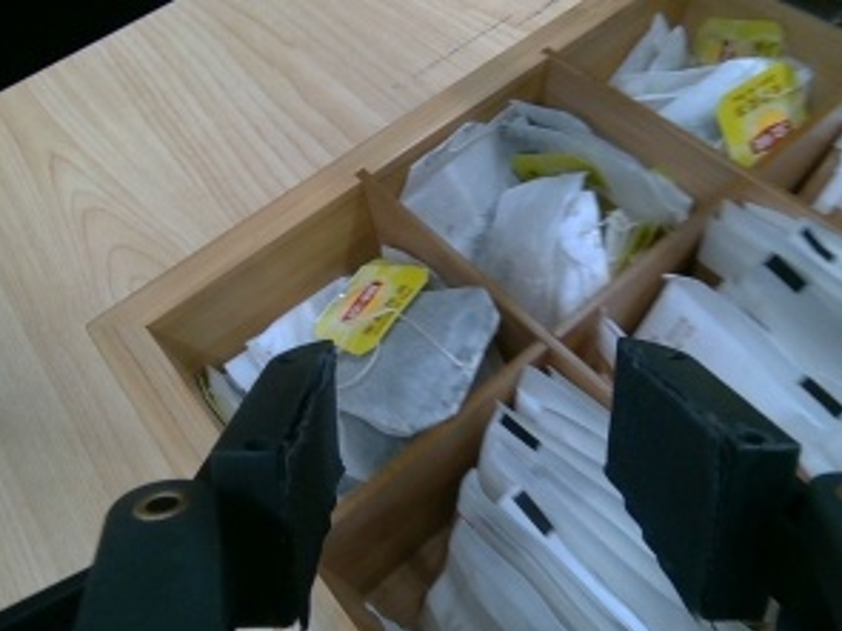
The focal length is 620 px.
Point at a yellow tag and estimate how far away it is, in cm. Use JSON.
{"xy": [729, 38], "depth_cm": 20.1}
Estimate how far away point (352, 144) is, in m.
0.278
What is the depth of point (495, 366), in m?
0.143
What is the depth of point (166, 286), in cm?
15.4
